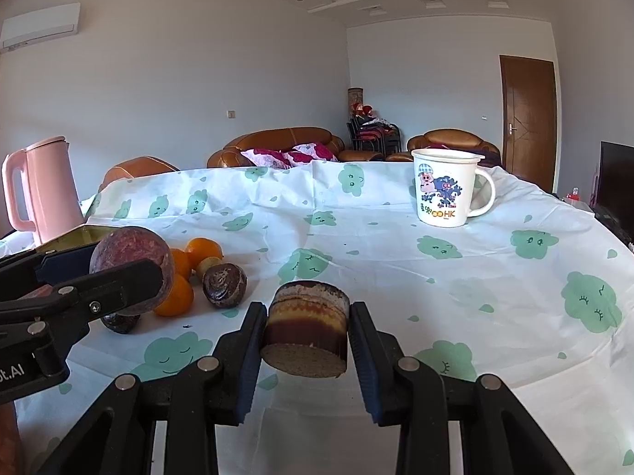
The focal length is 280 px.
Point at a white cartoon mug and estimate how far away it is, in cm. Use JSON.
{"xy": [443, 173], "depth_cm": 32.0}
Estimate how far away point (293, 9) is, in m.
3.13
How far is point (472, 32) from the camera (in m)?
2.81
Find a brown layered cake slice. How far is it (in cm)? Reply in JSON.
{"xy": [305, 336], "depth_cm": 9.4}
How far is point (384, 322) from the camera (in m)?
0.19
